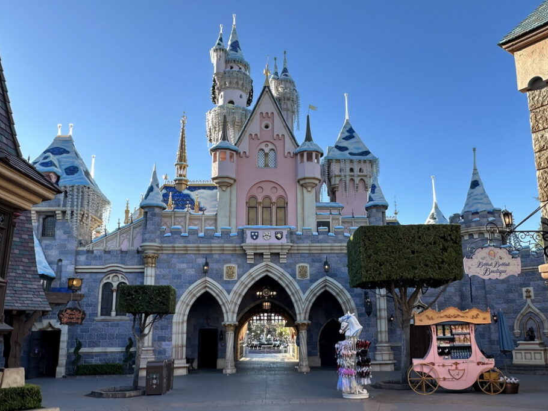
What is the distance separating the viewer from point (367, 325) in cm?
2199

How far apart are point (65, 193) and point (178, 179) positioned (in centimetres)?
1504

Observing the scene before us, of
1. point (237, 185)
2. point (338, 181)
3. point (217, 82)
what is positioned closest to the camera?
point (237, 185)

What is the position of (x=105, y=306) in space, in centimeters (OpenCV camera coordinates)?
(-726, 436, 2208)

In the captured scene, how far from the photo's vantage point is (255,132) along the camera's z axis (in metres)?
27.7

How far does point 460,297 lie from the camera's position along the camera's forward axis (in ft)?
77.8

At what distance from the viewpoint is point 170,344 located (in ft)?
70.0

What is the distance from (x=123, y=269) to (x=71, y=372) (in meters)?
4.64

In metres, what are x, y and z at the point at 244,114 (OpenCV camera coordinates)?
(-2.42, -7.44, 42.01)

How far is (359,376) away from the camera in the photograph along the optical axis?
47.3 ft

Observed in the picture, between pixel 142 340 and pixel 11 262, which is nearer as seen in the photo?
pixel 11 262

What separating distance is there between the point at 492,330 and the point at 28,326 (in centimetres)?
1893

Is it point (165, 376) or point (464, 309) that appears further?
point (464, 309)

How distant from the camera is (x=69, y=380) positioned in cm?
1963

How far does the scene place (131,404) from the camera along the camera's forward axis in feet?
43.0

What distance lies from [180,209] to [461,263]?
22.8 m

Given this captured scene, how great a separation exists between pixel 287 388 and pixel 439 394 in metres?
4.55

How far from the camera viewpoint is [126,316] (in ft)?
72.0

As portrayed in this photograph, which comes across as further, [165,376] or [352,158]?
[352,158]

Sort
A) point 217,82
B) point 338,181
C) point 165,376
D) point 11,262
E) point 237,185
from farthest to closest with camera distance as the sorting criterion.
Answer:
point 217,82 > point 338,181 > point 237,185 > point 165,376 > point 11,262

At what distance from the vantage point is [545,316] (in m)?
21.4

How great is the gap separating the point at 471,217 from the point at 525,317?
5.01 metres

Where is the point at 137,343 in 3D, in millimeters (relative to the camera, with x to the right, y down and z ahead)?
(-4156, 4219, 15605)
